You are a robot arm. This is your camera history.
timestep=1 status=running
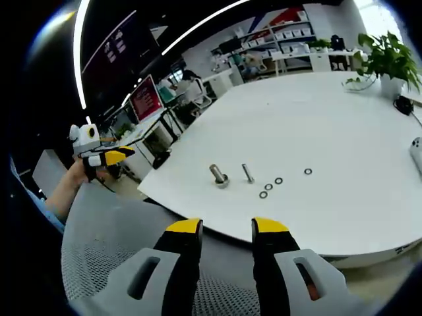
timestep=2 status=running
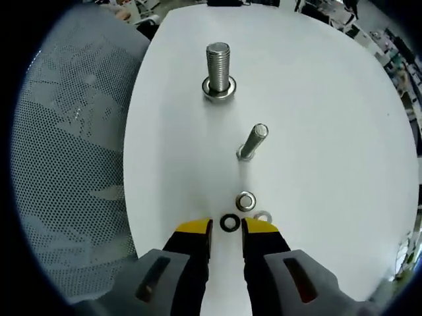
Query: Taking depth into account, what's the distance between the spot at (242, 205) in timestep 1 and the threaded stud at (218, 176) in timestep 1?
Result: Measured in 3D, the distance from the spot at (242, 205) in timestep 1 to the threaded stud at (218, 176) in timestep 1 is 0.097 m.
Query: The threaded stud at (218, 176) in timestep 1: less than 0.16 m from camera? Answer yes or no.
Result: no
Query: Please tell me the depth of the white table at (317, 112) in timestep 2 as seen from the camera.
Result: The distance from the camera to the white table at (317, 112) in timestep 2 is 0.156 m.
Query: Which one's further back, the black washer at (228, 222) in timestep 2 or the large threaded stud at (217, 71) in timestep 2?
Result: For the black washer at (228, 222) in timestep 2 versus the large threaded stud at (217, 71) in timestep 2, the deeper object is the black washer.
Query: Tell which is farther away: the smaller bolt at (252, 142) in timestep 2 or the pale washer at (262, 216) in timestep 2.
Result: Comparing how far the smaller bolt at (252, 142) in timestep 2 and the pale washer at (262, 216) in timestep 2 are from the camera, the farther is the pale washer.
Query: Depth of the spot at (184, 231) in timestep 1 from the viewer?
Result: As far as I can tell, the spot at (184, 231) in timestep 1 is 0.083 m from the camera.
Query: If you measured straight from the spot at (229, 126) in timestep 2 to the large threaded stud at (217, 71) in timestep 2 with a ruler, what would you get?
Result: The segment joining the spot at (229, 126) in timestep 2 and the large threaded stud at (217, 71) in timestep 2 has a length of 0.061 m.
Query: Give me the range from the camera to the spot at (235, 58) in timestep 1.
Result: The camera depth at the spot at (235, 58) in timestep 1 is 3.412 m.
